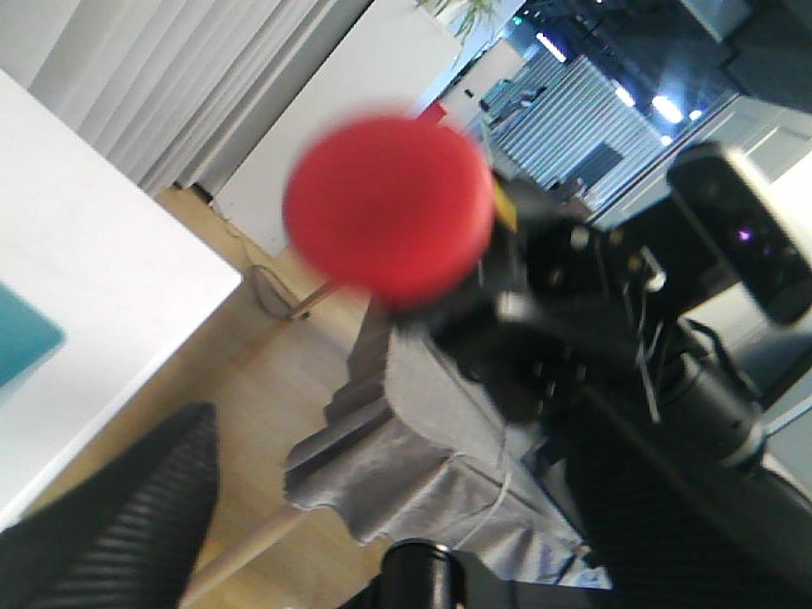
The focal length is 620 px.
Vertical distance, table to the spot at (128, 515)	39.9 cm
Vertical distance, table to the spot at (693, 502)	45.0 cm
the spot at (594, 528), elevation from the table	43.5 cm
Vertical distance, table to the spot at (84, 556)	40.1 cm
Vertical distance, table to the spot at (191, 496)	39.2 cm
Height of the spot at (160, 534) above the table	39.4 cm
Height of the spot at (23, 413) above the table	0.0 cm
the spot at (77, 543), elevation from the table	39.9 cm
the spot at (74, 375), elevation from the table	0.0 cm
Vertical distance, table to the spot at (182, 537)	39.0 cm
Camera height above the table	46.5 cm
